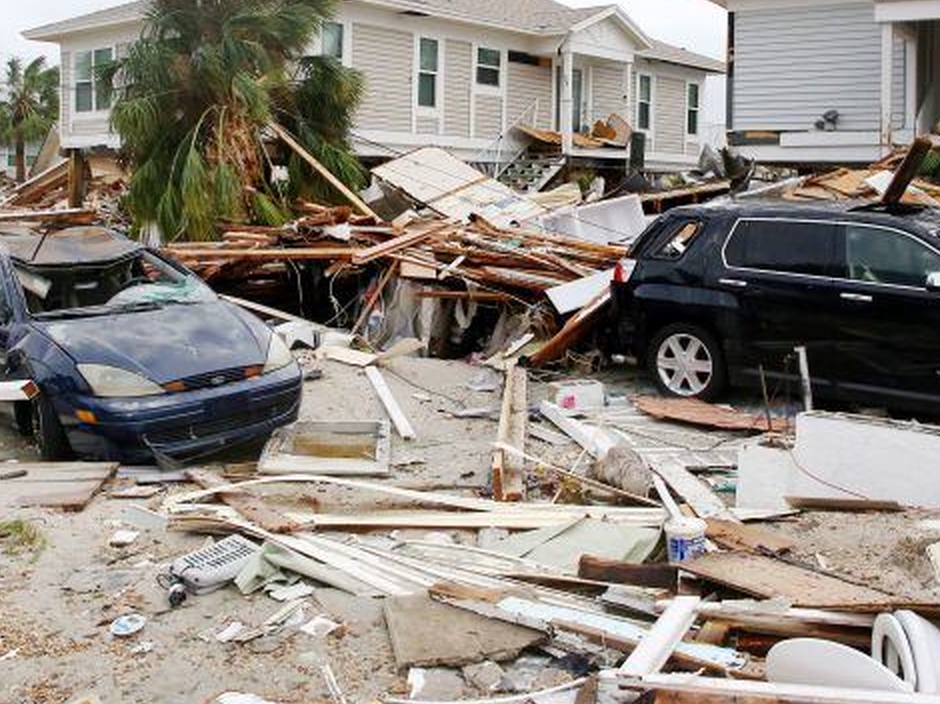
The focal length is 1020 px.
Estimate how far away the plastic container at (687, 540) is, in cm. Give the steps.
Endpoints: (678, 516), (678, 564)
True size ≈ 21.7 cm
Size in the image = 564 - 516 = 48 px
Distance from the camera = focal length · true size / size in the image = 1020 · 21.7 / 48 = 461.1 cm
